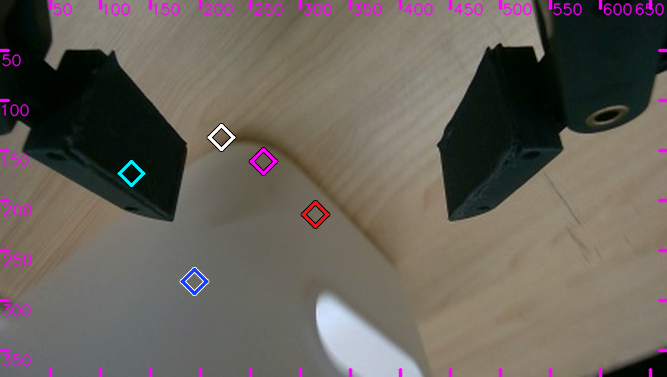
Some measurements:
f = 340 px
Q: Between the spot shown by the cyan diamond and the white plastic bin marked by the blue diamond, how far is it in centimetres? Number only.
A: 5.2
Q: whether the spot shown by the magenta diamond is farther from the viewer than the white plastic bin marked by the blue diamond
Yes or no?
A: Yes.
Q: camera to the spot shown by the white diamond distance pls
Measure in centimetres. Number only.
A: 19.0
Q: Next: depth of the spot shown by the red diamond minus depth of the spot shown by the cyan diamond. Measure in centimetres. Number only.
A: 10.0
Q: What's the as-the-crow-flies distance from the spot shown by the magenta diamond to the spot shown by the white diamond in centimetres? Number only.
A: 3.5
